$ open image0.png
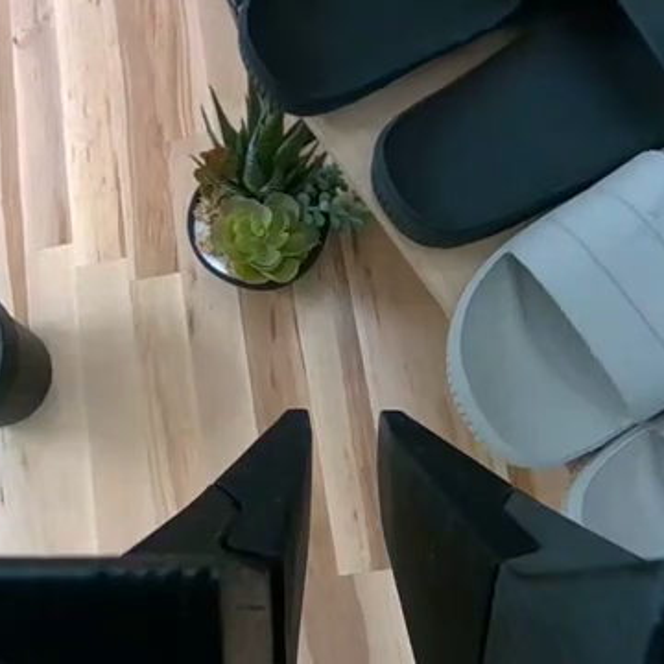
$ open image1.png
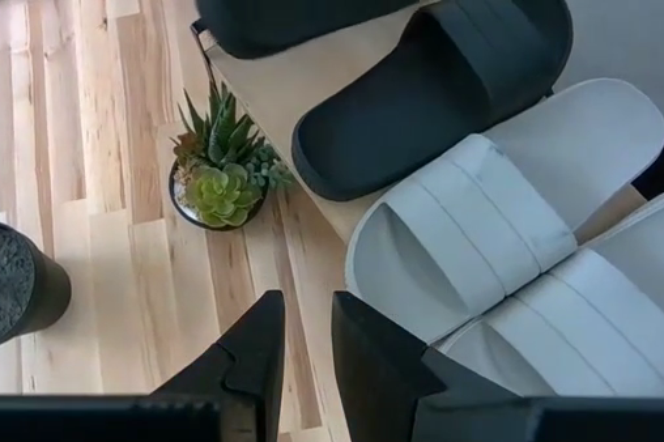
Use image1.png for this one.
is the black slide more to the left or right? right
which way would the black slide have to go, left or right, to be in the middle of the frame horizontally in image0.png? left
